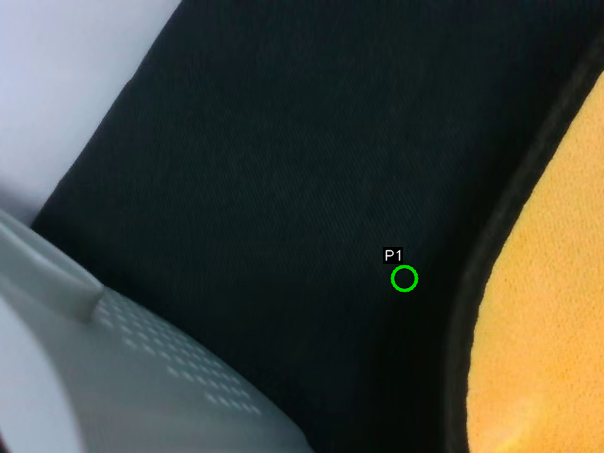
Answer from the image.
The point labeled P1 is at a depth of 24 centimeters.
